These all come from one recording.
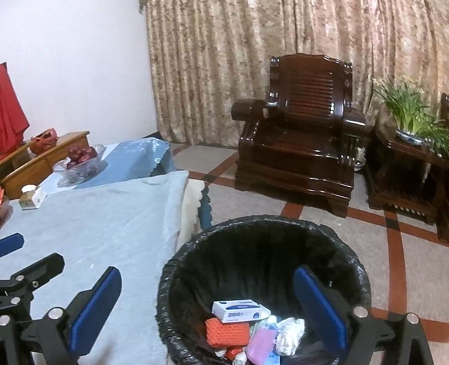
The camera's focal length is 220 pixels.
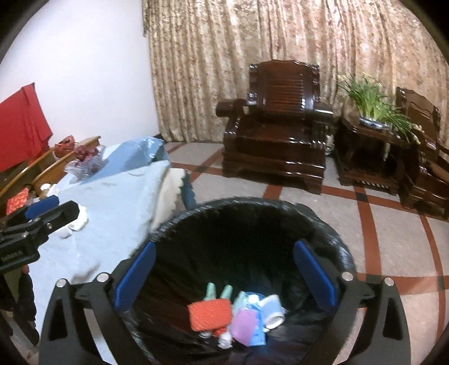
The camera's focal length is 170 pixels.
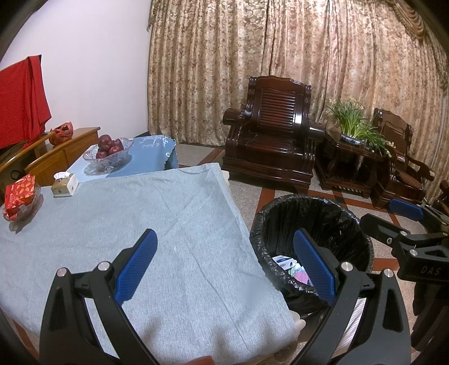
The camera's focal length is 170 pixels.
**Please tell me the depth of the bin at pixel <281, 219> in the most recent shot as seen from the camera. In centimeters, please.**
48.6 centimetres

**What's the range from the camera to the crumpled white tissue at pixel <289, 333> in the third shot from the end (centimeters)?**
35.4 centimetres

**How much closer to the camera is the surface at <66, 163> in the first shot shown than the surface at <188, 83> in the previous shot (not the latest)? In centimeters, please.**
116.7 centimetres

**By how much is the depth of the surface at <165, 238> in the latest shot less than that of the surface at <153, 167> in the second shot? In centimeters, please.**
12.0 centimetres

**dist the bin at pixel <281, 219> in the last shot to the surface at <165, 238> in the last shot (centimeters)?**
32.4 centimetres

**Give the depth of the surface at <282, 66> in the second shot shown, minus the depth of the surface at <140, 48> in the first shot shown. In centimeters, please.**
-88.0 centimetres

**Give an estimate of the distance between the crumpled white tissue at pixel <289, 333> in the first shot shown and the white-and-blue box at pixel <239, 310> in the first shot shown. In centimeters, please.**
12.5 centimetres

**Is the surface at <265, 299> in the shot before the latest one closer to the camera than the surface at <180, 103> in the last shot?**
yes

